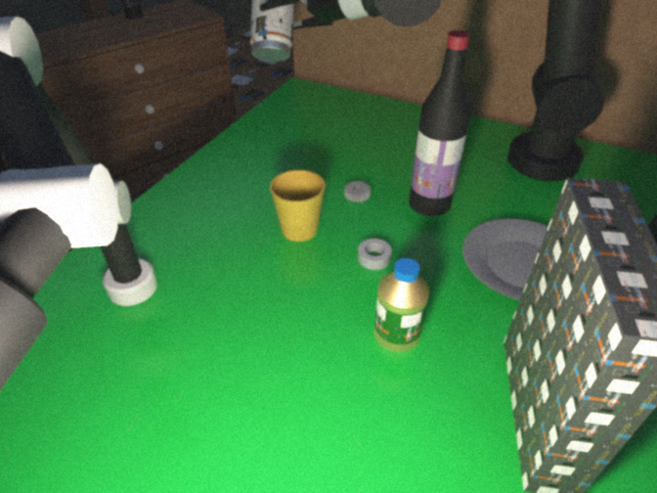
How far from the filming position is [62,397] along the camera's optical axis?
24.75 inches

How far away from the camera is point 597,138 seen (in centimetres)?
110.5

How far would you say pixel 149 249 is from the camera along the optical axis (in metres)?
0.831

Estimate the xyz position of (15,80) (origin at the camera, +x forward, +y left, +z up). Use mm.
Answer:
(379, 239, 127)

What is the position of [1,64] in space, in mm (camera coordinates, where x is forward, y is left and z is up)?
(386, 254, 142)

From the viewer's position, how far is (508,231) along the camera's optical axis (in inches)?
33.50

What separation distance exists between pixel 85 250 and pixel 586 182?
735 mm

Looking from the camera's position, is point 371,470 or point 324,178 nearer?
point 371,470

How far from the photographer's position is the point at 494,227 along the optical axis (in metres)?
0.853

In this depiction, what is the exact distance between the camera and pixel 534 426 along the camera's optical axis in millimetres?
537

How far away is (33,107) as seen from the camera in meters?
0.369

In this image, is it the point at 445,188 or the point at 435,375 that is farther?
the point at 445,188

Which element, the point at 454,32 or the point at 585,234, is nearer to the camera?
the point at 585,234

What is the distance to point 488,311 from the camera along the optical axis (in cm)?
73.7

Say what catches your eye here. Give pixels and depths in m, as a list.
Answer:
- bottle (401, 306): 0.624 m
- box (592, 337): 0.417 m
- jar (272, 32): 0.886 m

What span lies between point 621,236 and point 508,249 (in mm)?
382

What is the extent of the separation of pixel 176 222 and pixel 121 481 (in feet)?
1.475

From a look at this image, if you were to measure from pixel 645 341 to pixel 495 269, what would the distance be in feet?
1.403
